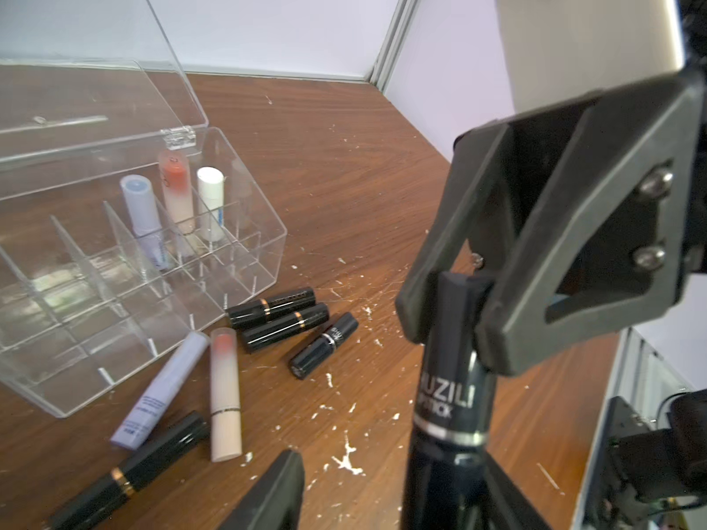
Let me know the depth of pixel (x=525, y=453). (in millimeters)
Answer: 291 millimeters
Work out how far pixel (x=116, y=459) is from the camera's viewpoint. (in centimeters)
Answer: 19.8 centimeters
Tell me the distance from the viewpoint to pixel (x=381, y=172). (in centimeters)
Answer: 50.8 centimeters
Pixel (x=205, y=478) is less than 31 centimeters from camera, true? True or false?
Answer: true
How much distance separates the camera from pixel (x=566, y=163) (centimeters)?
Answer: 7.3 centimeters
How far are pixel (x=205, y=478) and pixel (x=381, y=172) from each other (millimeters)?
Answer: 440 millimeters
